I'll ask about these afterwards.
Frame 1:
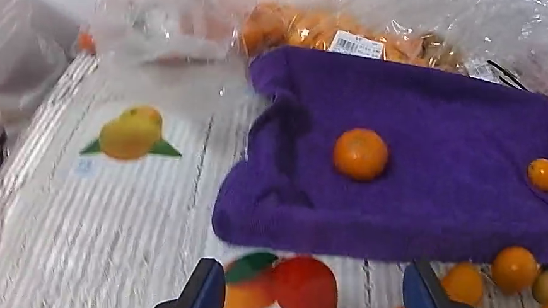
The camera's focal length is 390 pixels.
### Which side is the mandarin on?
right

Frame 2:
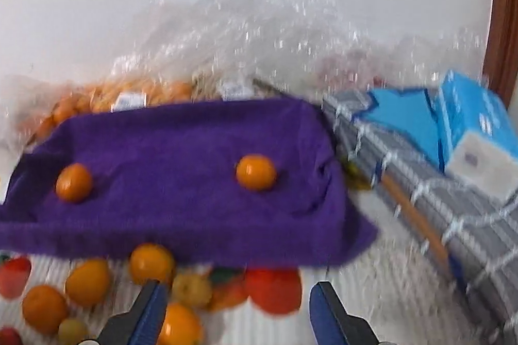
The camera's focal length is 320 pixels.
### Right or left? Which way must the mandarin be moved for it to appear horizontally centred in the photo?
right

